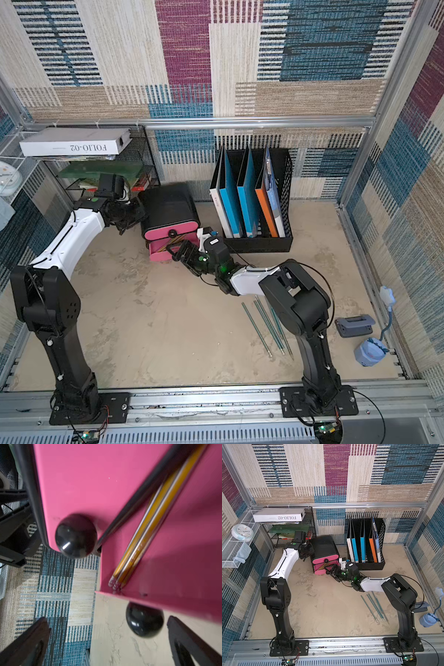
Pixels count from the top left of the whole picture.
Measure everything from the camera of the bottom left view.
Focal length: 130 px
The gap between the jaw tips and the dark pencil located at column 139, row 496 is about 9 centimeters.
